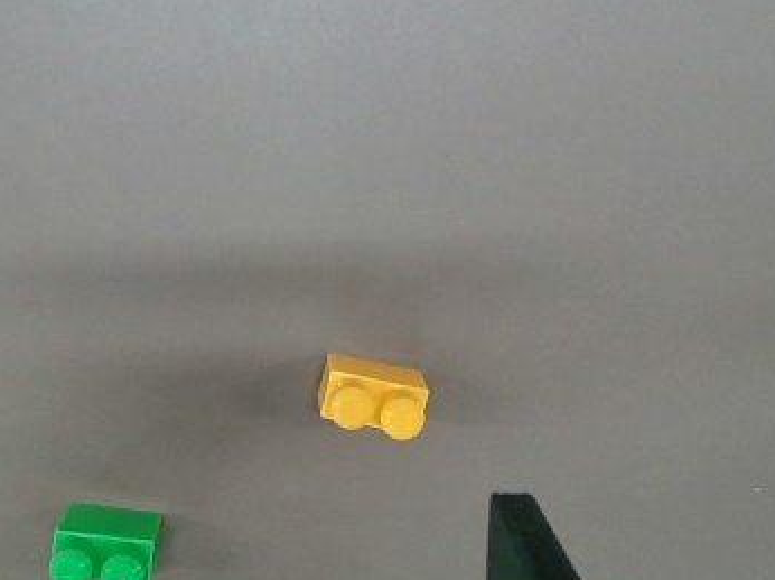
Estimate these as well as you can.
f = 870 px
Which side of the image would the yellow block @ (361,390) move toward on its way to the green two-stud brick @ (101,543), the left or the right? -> Left
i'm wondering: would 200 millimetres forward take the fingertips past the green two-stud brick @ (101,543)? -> No
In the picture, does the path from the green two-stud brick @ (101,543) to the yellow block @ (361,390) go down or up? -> Up
